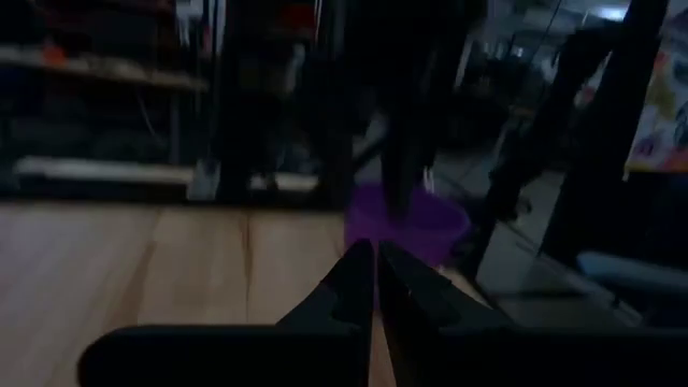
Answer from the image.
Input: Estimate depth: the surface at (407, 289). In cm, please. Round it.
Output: 7
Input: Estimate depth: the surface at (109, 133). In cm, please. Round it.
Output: 305
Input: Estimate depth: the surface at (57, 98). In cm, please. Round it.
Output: 293
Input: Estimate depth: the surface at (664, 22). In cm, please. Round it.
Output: 187
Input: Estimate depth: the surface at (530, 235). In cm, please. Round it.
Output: 290
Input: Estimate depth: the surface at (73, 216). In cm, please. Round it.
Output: 53
